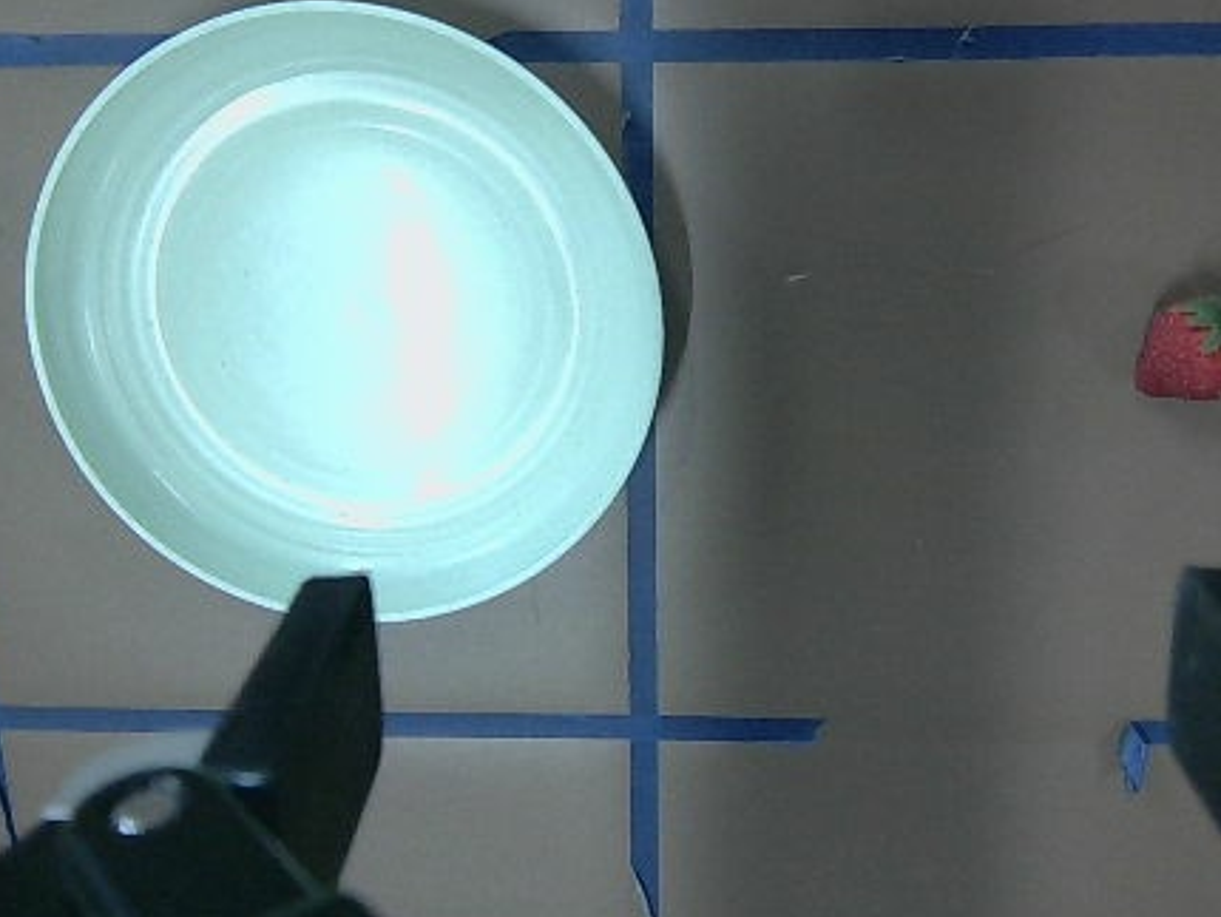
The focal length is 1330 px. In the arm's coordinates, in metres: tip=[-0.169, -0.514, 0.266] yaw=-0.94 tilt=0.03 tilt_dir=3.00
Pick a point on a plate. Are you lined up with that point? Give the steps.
Plate: at (347, 288)
Spot straight below the gripper: (749, 216)
Error right in the image ~ -0.129 m
Error up in the image ~ -0.020 m
Image right, in the arm's axes = (cos(yaw), sin(yaw)) = (cos(-0.94), sin(-0.94)) = (0.590, -0.808)
Image up, in the arm's axes = (-sin(yaw), cos(yaw)) = (0.808, 0.590)
Move = error right * image right + error up * image up = -0.129 * (0.590, -0.808) + (-0.020) * (0.808, 0.590) = (-0.092, 0.092) m
Target = tip + move = (-0.169, -0.514) + (-0.092, 0.092) = (-0.261, -0.422) m
Distance to move = sqrt((-0.092)**2 + 0.092**2) = 0.130 m
Lined up (within 0.02 m)? 0.130 >= 0.02, so no
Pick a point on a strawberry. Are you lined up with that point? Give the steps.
Strawberry: at (1199, 339)
Spot straight below the gripper: (749, 216)
Error right in the image ~ 0.131 m
Error up in the image ~ -0.034 m
Image right, in the arm's axes = (cos(yaw), sin(yaw)) = (cos(-0.94), sin(-0.94)) = (0.590, -0.808)
Image up, in the arm's axes = (-sin(yaw), cos(yaw)) = (0.808, 0.590)
Move = error right * image right + error up * image up = 0.131 * (0.590, -0.808) + (-0.034) * (0.808, 0.590) = (0.050, -0.126) m
Target = tip + move = (-0.169, -0.514) + (0.050, -0.126) = (-0.119, -0.640) m
Distance to move = sqrt(0.050**2 + (-0.126)**2) = 0.136 m
Lined up (within 0.02 m)? 0.136 >= 0.02, so no
